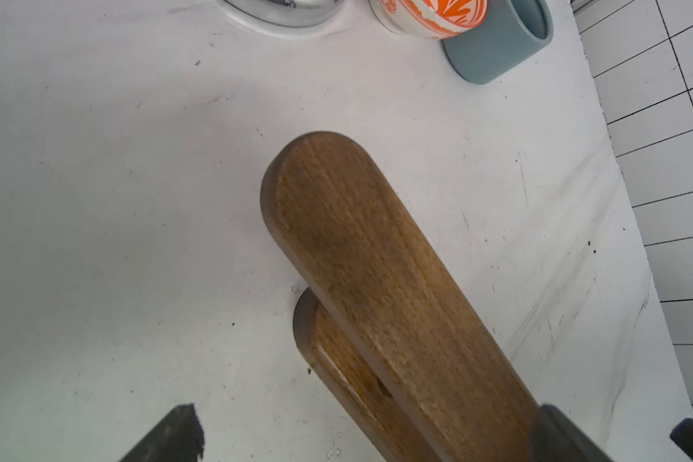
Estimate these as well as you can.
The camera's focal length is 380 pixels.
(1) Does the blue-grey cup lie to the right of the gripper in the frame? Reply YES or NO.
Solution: YES
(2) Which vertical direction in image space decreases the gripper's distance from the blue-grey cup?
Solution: up
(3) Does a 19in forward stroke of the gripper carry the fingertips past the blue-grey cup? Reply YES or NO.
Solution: YES
